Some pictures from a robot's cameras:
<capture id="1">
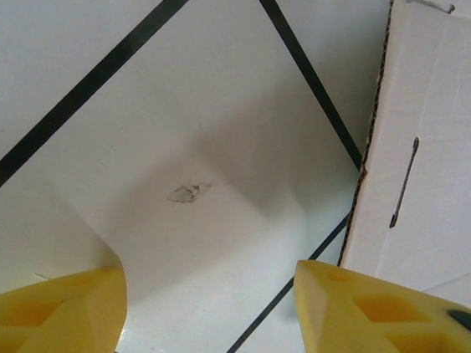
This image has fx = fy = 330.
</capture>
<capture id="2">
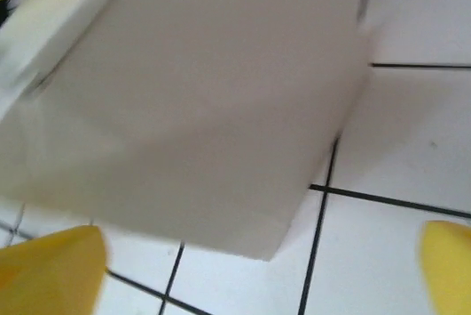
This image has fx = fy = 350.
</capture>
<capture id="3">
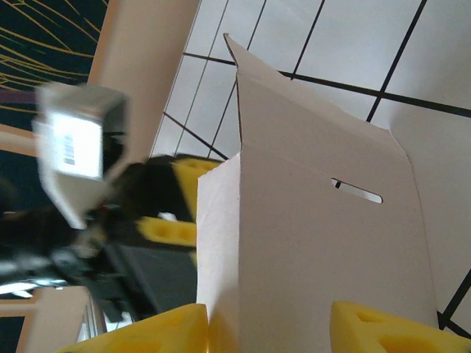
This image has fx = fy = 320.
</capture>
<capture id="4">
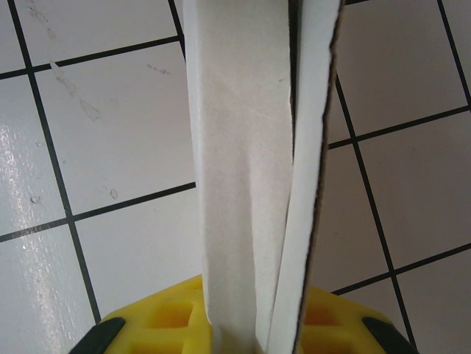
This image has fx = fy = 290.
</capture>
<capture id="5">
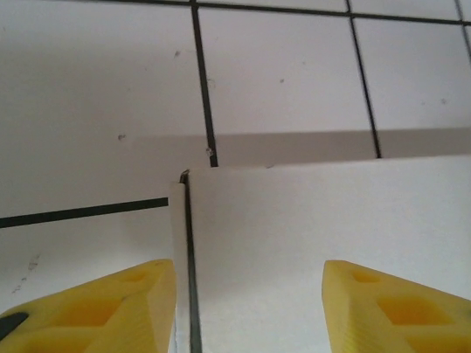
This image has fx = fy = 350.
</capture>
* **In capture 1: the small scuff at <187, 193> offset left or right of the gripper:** 0.5 centimetres to the left
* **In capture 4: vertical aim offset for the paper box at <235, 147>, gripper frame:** 5.1 centimetres up
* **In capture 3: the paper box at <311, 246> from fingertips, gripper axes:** 1.6 centimetres to the right; 0.4 centimetres up; 3.0 centimetres forward
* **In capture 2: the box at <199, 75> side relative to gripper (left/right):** left
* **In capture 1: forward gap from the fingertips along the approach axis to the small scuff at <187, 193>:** 0.6 centimetres
